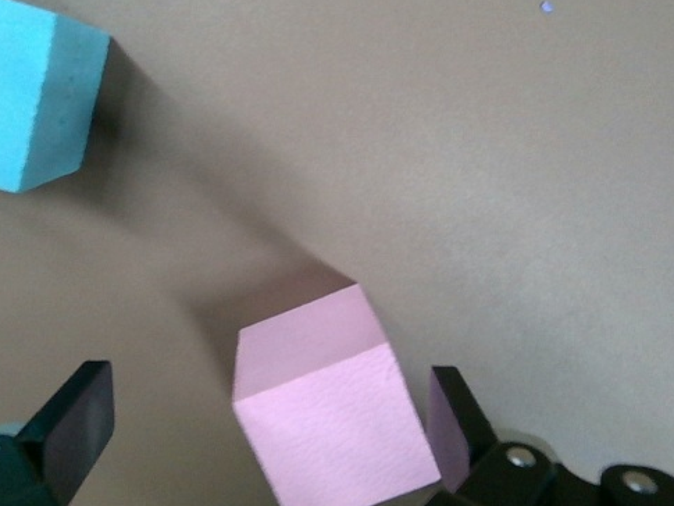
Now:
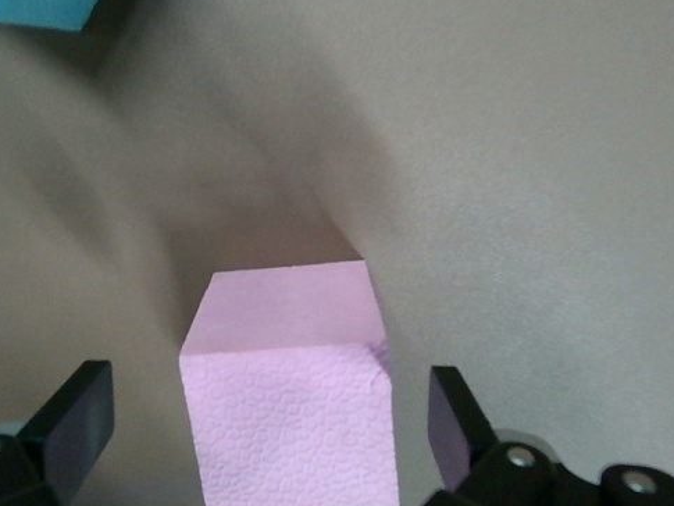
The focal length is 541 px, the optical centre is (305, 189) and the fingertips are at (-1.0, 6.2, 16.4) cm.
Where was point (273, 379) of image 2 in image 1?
[310, 399]
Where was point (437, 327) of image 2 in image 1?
[433, 320]
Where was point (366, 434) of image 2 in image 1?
[394, 421]
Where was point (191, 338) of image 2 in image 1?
[238, 386]
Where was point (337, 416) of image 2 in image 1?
[368, 413]
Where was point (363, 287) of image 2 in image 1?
[362, 305]
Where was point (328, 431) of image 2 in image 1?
[365, 427]
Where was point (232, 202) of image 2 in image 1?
[237, 266]
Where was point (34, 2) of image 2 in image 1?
[46, 165]
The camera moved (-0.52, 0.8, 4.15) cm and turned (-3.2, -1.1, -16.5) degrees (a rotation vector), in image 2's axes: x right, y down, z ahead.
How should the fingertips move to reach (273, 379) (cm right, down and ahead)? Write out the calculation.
Same point in image 1: (310, 399)
Lens distortion: small
With the camera's turn undone = (310, 399) rotated by (3.2, 1.1, 16.5) degrees = (266, 360)
Parallax in y = 360 - 379 = -19 px
Pixels from centre = 360 - 189 = 171 px
Depth = (focal length * move down - pixels from centre * move ahead) / parallax = (541 * 0.8 - 171 * 4.15) / (-19) = (432.8 - 709.65) / (-19) = -276.85 / (-19) = 14.6 cm
Right of the camera = (x - centre x) * depth / focal length = (273 - 305) * 14.6 / 541 = -0.9 cm
Down from the camera = (y - centre y) * depth / focal length = (379 - 189) * 14.6 / 541 = 5.1 cm
From the fingertips = (right, down, depth) - fingertips = (-0.9, 5.1, 14.6) - (-1.0, 6.2, 16.4) = (0.1, -1.1, -1.8) cm
Between the fingers? maybe
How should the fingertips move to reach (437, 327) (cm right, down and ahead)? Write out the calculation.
Same point in image 1: (433, 320)
Lens distortion: small
With the camera's turn undone = (433, 320) rotated by (3.2, 1.1, 16.5) degrees = (404, 321)
Parallax in x = 404 - 437 = -33 px
Pixels from centre = 404 - 305 = 99 px
Depth = (focal length * move right - pixels from centre * move ahead) / parallax = (541 * (-0.52) - 99 * 4.15) / (-33) = (-281.32 - 410.85) / (-33) = -692.17 / (-33) = 21.0 cm
Right of the camera = (x - centre x) * depth / focal length = (437 - 305) * 21.0 / 541 = 5.1 cm
Down from the camera = (y - centre y) * depth / focal length = (327 - 189) * 21.0 / 541 = 5.4 cm
From the fingertips = (right, down, depth) - fingertips = (5.1, 5.4, 21.0) - (-1.0, 6.2, 16.4) = (6.1, -0.8, 4.6) cm
Between the fingers? no
